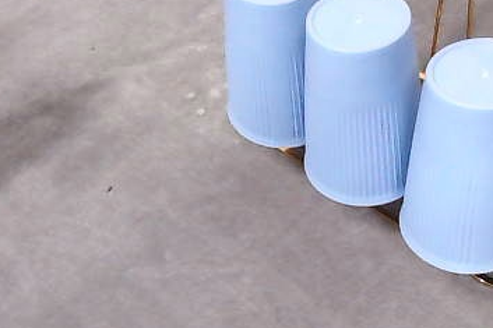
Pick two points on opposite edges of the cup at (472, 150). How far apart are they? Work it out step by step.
True size ~ 12.4 cm
Endpoints: (465, 273), (480, 38)
Size in the image = sqrt((480 - 465)**2 + (273 - 38)**2) = 235 px
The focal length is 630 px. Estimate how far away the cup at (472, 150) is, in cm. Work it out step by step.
Depth = focal length * true size / size in the image = 630 * 12.4 / 235 = 33.2 cm
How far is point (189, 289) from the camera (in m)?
0.427
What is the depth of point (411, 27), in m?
0.327
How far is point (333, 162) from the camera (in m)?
0.367
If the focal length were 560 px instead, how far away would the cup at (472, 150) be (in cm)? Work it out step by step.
Depth = focal length * true size / size in the image = 560 * 12.4 / 235 = 29.5 cm
